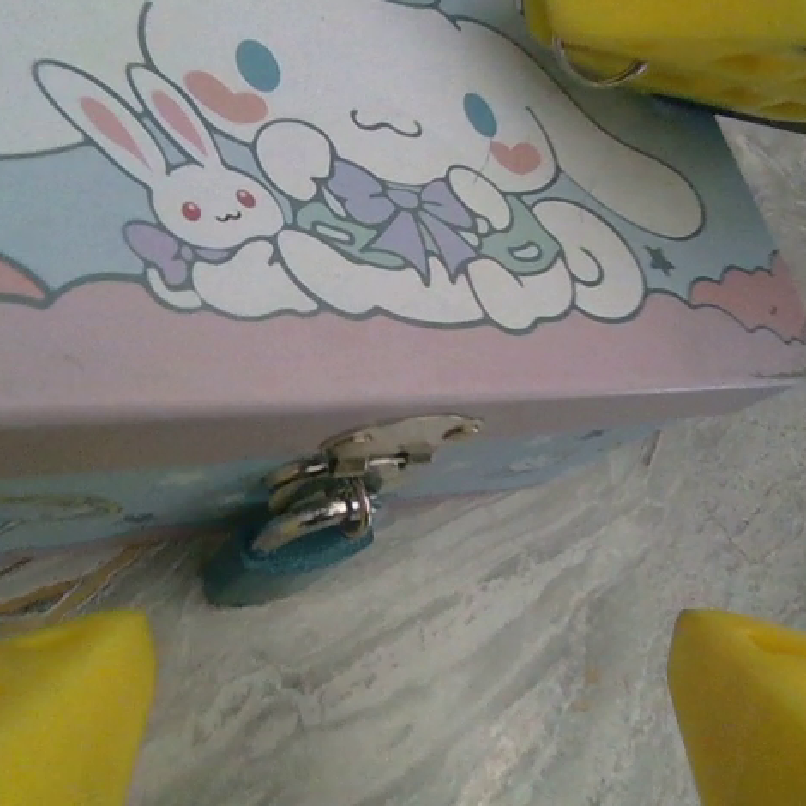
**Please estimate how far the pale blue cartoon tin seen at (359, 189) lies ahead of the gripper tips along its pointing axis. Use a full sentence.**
The forward distance from the fingertips along the gripper's axis to the pale blue cartoon tin seen at (359, 189) is 0.019 metres.

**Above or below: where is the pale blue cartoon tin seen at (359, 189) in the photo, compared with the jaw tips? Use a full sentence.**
In the photo, the pale blue cartoon tin seen at (359, 189) is above the jaw tips.

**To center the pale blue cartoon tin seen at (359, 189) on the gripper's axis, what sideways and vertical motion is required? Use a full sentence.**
In the tool frame, pointing the fingers straight at the pale blue cartoon tin seen at (359, 189) calls for a shift of 0.006 metres left and 0.058 metres up.

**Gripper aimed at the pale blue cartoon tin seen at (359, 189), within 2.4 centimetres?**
No

